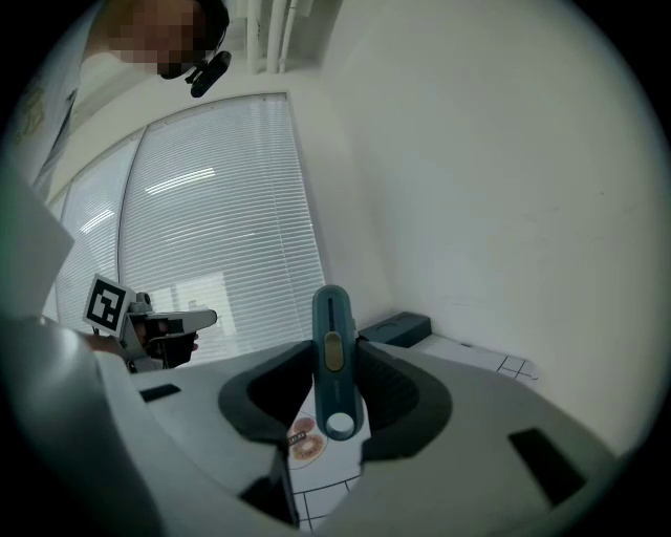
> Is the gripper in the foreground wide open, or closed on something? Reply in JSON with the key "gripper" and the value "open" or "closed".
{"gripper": "closed"}
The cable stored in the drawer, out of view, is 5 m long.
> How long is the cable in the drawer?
The cable in the drawer is 5 m long.
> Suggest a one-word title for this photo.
Grasp
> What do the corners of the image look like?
Dark and rounded off
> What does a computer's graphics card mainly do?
Renders images for display
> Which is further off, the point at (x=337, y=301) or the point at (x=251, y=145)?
point at (x=251, y=145)
